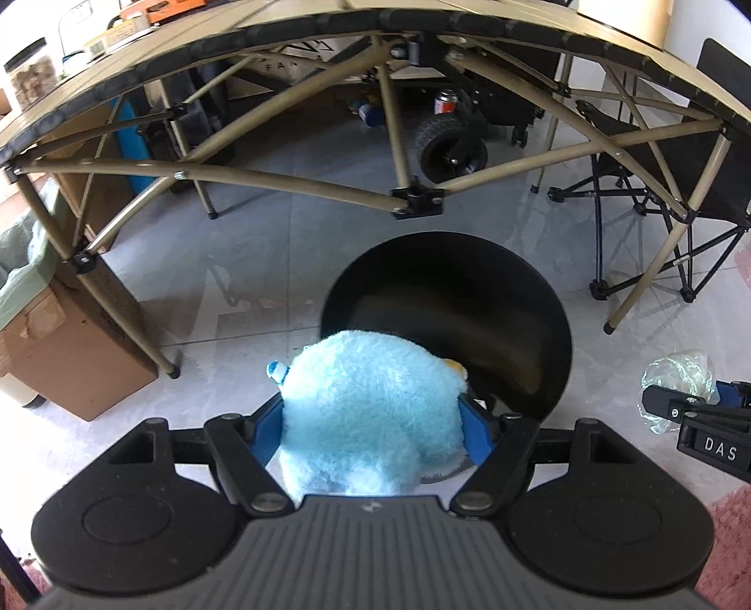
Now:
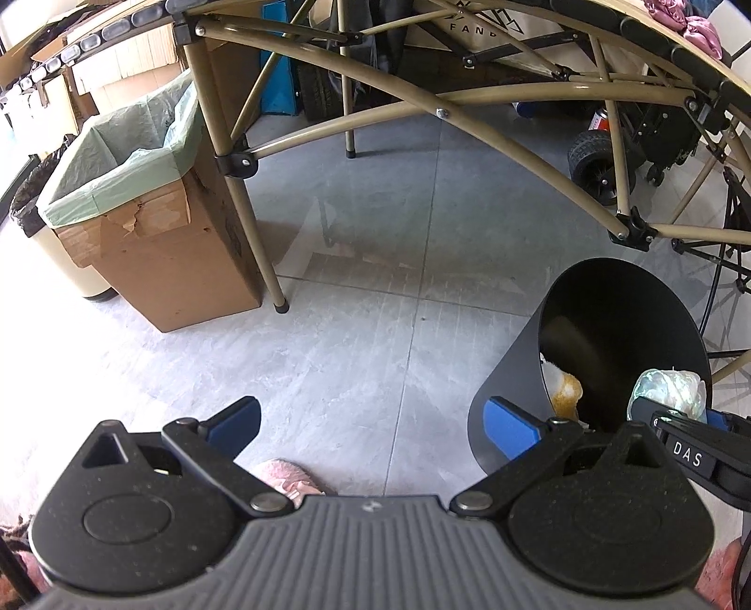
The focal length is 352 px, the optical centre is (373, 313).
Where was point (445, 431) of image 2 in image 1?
hidden
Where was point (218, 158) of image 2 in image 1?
[66, 262]
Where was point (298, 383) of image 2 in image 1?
hidden
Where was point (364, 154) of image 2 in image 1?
[225, 211]
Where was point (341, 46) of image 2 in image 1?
[172, 120]
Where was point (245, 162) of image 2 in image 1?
[85, 260]
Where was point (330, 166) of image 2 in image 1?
[196, 232]
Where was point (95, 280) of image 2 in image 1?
[22, 389]
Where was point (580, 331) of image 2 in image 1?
[432, 313]
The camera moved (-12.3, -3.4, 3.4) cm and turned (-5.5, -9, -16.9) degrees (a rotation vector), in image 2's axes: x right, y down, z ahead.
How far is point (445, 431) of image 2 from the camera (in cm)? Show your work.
Same point in image 1: hidden, so can't triangulate
Estimated depth ≈ 47.9 cm
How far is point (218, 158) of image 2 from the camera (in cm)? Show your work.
Same point in image 1: (66, 262)
Lens distortion: too large to triangulate
Estimated depth ≈ 29.5 cm
